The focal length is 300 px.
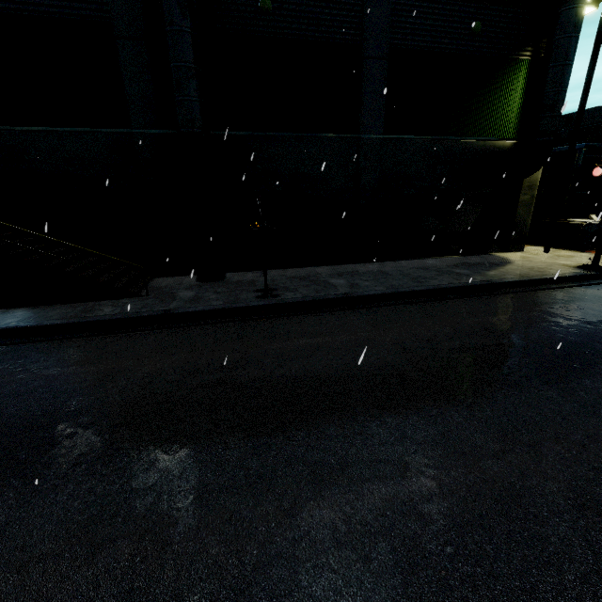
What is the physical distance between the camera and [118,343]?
683 centimetres

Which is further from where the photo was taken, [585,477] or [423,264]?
[423,264]

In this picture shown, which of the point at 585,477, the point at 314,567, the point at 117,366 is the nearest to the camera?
the point at 314,567

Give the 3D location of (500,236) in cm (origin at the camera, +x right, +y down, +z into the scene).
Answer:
(972, -313, 1463)

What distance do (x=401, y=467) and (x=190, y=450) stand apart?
2.65 metres

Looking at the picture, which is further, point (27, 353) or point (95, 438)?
point (27, 353)

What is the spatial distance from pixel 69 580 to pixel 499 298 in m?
10.8

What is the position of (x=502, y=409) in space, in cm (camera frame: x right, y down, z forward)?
(302, 163, 451)

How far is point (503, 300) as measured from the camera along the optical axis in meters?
9.05

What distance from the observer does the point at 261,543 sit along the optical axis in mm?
2832

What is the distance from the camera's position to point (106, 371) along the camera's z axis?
5.75 meters

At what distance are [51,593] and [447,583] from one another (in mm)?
3296

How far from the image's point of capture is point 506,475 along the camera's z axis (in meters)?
3.46

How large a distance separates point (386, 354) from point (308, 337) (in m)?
1.79

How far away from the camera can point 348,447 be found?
389 centimetres

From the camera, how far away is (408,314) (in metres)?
8.14

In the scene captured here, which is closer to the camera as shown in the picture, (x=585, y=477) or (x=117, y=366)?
(x=585, y=477)

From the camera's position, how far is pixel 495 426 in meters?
4.18

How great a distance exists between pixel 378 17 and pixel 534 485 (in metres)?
13.8

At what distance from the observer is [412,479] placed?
3.44 m

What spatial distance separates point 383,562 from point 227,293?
775 cm

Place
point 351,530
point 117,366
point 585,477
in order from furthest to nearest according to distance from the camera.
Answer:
1. point 117,366
2. point 585,477
3. point 351,530

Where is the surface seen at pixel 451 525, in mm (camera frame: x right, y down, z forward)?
(1480, 2200, 2951)
